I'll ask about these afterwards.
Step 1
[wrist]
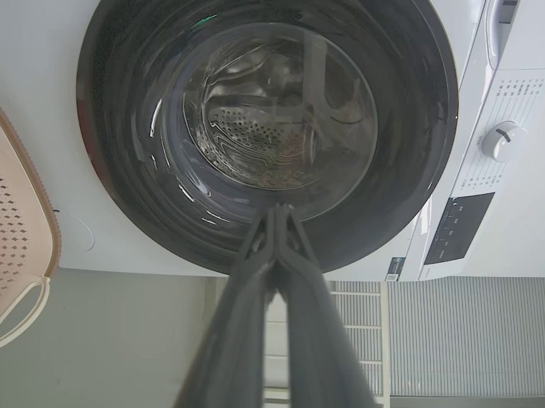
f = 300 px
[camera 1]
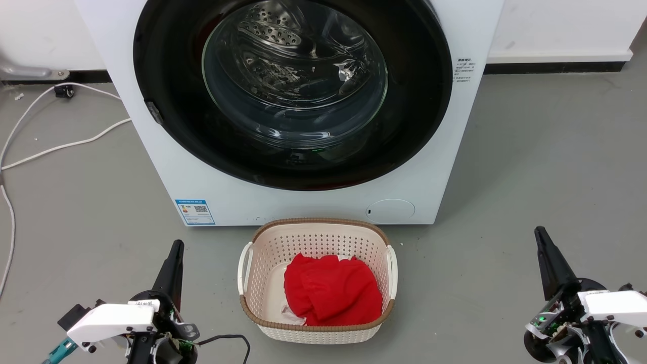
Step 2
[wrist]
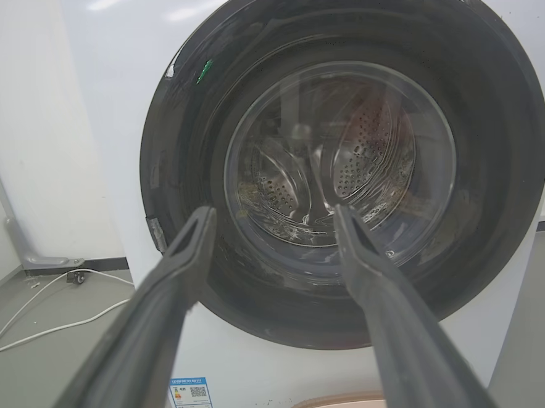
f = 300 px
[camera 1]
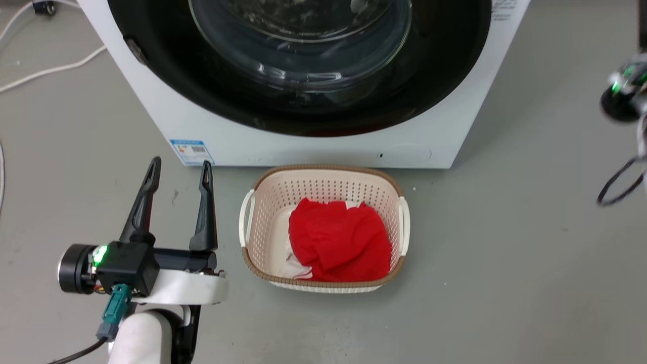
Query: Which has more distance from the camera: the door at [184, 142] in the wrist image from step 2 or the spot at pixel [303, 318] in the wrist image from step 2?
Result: the spot at pixel [303, 318] in the wrist image from step 2
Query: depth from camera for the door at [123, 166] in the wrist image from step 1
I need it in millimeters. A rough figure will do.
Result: 438 mm
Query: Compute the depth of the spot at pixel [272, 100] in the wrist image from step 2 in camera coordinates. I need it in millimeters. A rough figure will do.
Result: 369 mm
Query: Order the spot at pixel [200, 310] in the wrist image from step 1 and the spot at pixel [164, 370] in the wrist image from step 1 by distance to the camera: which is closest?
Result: the spot at pixel [164, 370] in the wrist image from step 1
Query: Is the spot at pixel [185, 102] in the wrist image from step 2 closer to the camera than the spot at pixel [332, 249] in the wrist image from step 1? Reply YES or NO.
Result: YES
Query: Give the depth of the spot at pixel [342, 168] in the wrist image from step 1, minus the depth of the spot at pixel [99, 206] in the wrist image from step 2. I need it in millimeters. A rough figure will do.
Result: -540 mm
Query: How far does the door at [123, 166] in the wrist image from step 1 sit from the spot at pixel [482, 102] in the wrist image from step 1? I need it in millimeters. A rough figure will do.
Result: 504 mm
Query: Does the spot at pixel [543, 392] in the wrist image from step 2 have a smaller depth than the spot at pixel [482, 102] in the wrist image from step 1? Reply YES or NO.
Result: NO
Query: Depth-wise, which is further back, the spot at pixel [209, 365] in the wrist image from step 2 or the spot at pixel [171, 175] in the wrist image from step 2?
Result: the spot at pixel [209, 365] in the wrist image from step 2
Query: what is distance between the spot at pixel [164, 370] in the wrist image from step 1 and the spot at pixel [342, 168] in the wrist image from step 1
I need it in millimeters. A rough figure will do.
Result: 1199 mm
